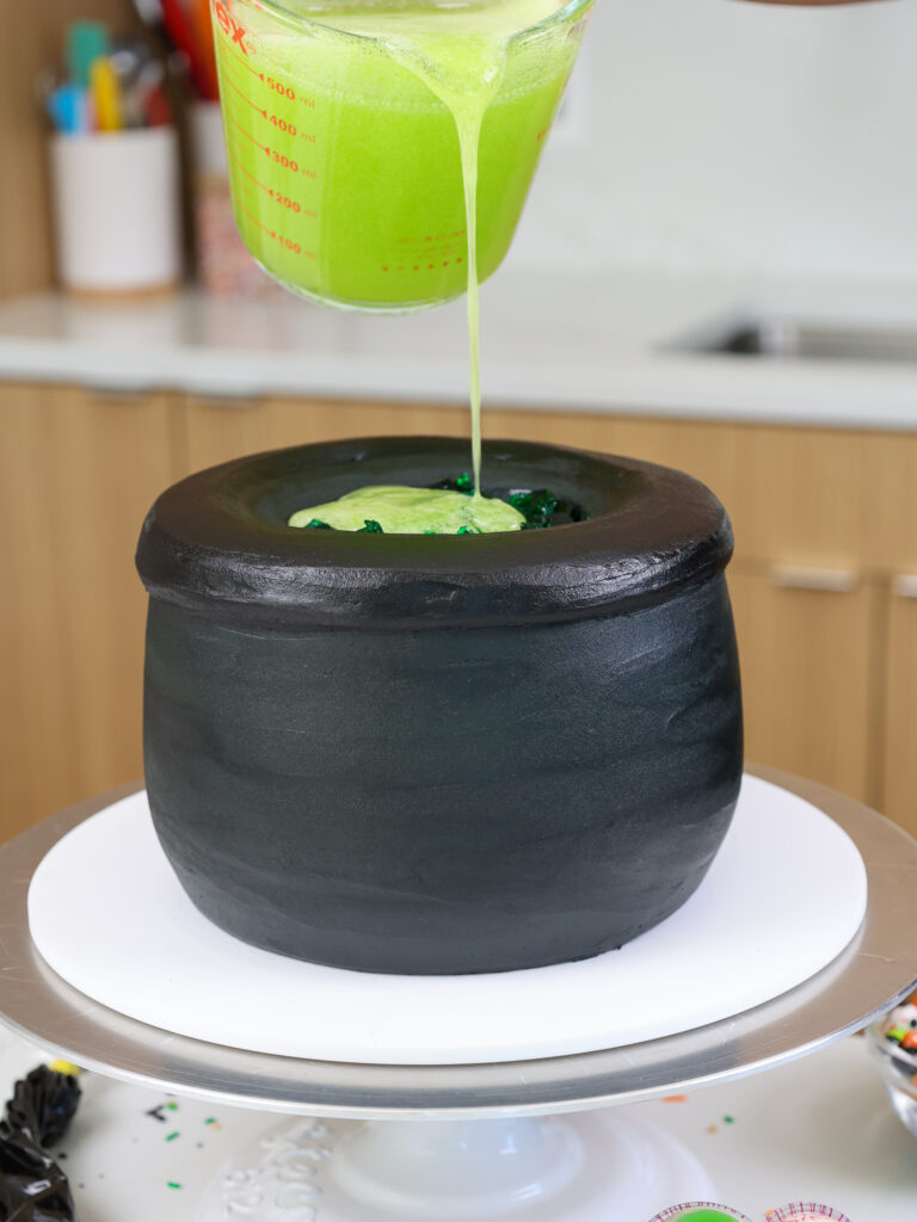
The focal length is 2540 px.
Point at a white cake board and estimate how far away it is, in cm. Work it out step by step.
Pixel: (450, 1020)
Opposite edges: (47, 960), (848, 940)
Apparent span = √((848 − 47)² + (960 − 940)²) = 801 px
Real span ≈ 25.7 cm
Distance = focal length × real span / apparent span = 2540 × 25.7 / 801 = 81.5 cm
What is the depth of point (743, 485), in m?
1.356
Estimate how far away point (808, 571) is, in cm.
135.7
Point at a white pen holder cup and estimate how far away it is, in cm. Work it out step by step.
Pixel: (117, 210)
Opposite edges: (115, 134), (119, 292)
Apparent span = √((119 − 115)² + (292 − 134)²) = 158 px
Real span ≈ 10.3 cm
Distance = focal length × real span / apparent span = 2540 × 10.3 / 158 = 165.6 cm
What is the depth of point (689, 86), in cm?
163.4
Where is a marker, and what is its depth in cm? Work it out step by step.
Pixel: (106, 96)
Opposite edges: (100, 57), (112, 131)
Apparent span = √((112 − 100)² + (131 − 57)²) = 75 px
Real span ≈ 4.7 cm
Distance = focal length × real span / apparent span = 2540 × 4.7 / 75 = 159.2 cm
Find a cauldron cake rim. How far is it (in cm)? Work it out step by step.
Pixel: (425, 573)
Opposite edges: (137, 549), (728, 535)
Apparent span = √((728 − 137)² + (549 − 535)²) = 591 px
Real span ≈ 18.7 cm
Distance = focal length × real span / apparent span = 2540 × 18.7 / 591 = 80.4 cm
